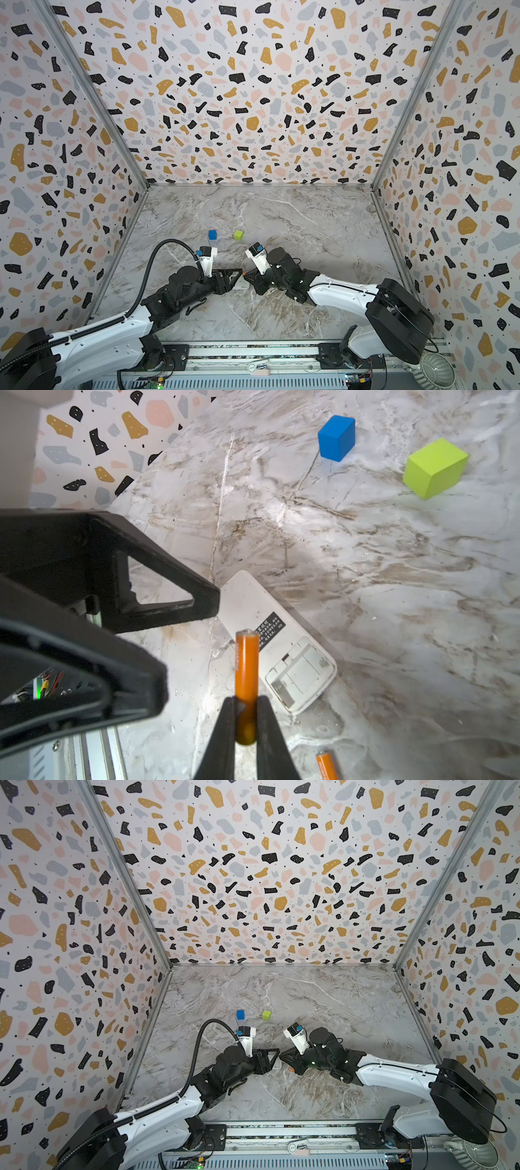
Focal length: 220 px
Q: What distance separates the loose battery located at (327, 765) from the camera?
A) 94 mm
B) 35 mm
C) 57 mm
D) 155 mm
A: D
Q: What is the distance between the camera and the label located at (272, 626)?
A) 432 mm
B) 199 mm
A: B
Q: Tell me how far into the scene pixel (54, 579) sits, measured from the camera.
A) 26 mm
B) 193 mm
C) 51 mm
D) 99 mm
A: D
